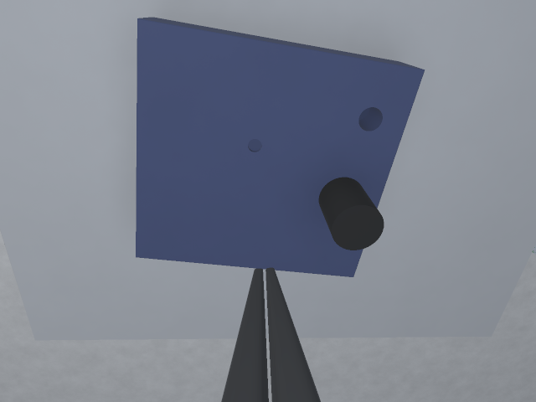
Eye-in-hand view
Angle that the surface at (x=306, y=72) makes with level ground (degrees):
0 degrees
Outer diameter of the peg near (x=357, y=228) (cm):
4 cm
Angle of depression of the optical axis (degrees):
62 degrees
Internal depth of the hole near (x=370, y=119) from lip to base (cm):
3 cm
